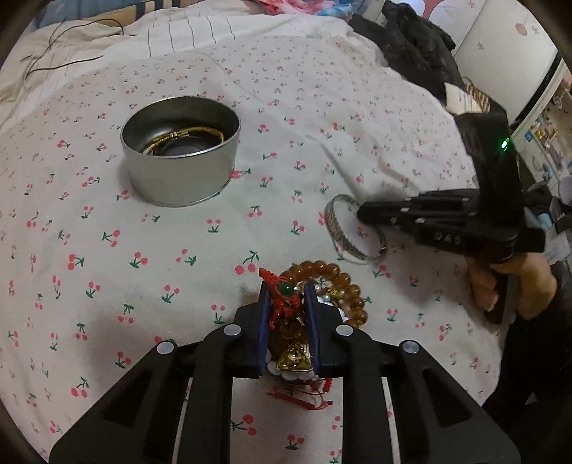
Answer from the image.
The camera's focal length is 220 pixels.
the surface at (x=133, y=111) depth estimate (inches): 7.7
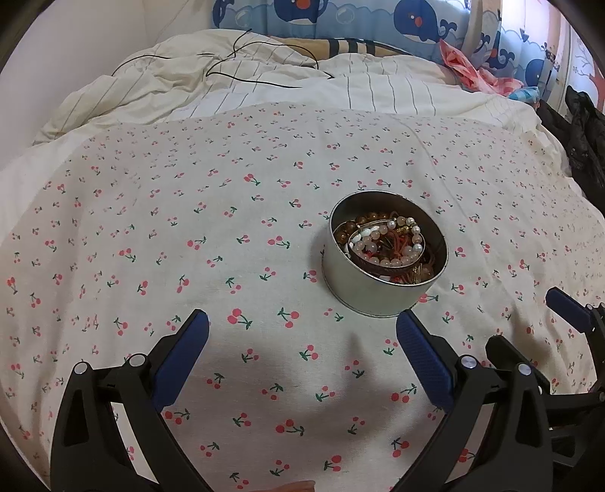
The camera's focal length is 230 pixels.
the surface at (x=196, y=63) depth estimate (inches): 18.2
